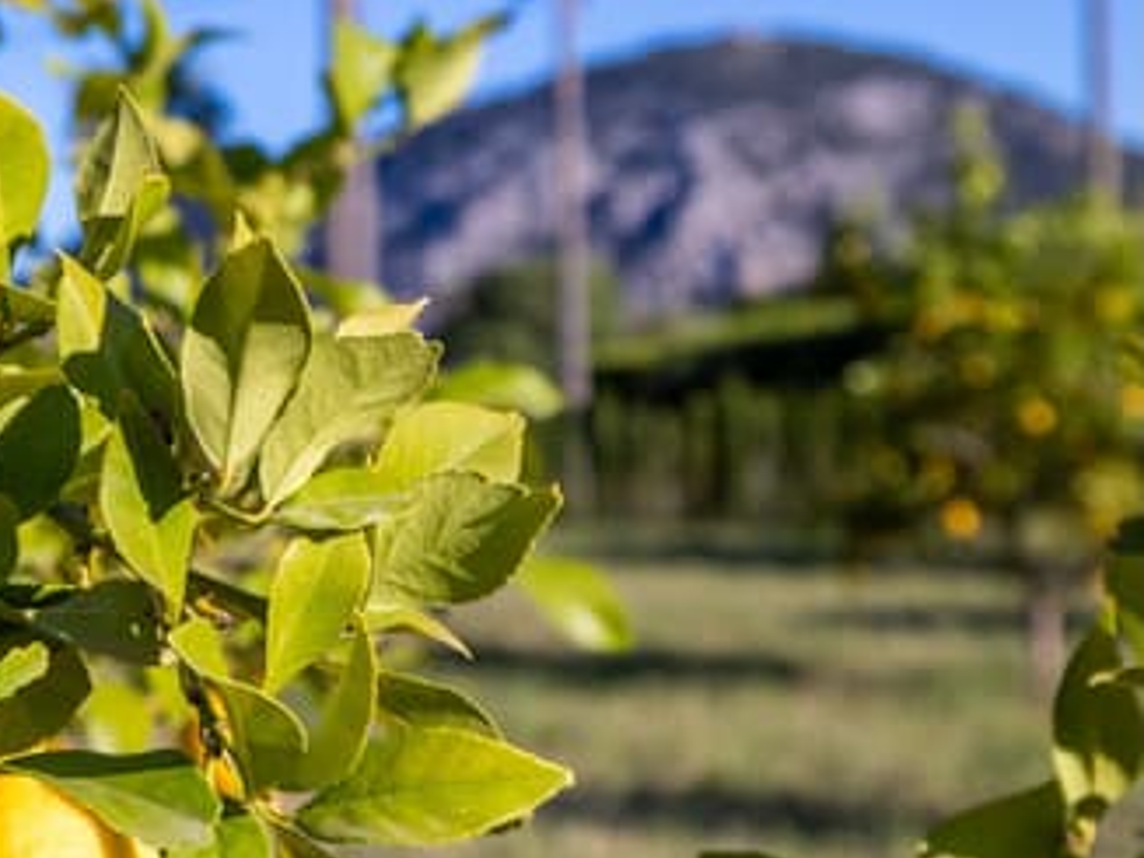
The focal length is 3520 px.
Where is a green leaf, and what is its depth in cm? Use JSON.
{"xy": [432, 789], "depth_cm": 85.1}
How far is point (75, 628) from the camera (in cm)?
85.0
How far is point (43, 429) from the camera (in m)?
0.860
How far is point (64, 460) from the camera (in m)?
0.860
